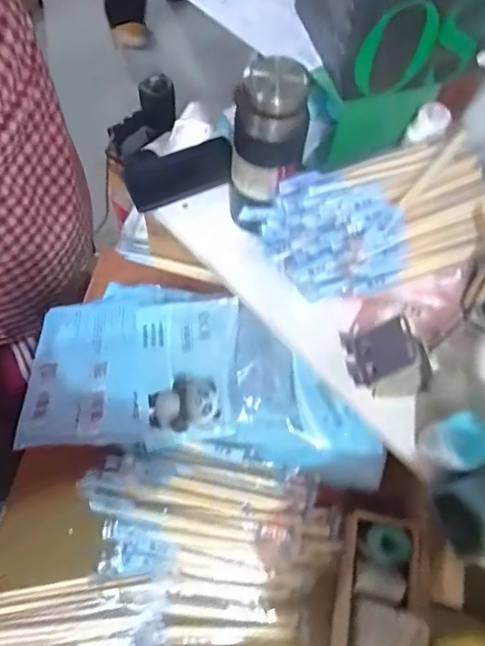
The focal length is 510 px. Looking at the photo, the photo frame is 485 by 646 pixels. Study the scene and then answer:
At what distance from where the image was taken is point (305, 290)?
0.60 metres

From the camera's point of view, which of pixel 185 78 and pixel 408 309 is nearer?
pixel 408 309

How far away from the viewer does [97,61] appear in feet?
5.76

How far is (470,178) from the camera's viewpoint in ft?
2.04

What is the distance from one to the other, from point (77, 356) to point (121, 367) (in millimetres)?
76

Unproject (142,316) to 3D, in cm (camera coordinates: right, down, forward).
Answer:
(-13.6, -0.9, 69.1)

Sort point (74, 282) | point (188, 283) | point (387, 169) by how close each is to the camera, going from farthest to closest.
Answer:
point (74, 282) → point (188, 283) → point (387, 169)

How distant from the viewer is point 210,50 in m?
1.71

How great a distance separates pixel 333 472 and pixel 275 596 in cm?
16.1

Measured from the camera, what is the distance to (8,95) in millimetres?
645

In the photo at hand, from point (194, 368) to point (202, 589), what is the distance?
0.870ft

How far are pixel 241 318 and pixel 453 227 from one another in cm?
27.6

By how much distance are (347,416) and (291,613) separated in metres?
0.24

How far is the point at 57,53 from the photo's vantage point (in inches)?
69.59

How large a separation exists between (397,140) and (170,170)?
0.30 metres

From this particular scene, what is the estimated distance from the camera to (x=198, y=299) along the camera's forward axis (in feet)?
2.29

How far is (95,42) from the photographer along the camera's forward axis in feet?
5.72

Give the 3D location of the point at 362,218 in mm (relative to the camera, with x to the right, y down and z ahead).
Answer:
(132, -115, 577)

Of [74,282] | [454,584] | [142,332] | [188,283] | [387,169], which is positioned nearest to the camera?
[454,584]

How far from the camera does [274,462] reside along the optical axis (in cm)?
64.4

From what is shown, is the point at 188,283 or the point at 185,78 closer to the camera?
the point at 188,283

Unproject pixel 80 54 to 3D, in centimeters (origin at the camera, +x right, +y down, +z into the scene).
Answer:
(-55.5, -91.5, 175.2)

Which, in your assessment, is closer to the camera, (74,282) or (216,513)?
(216,513)
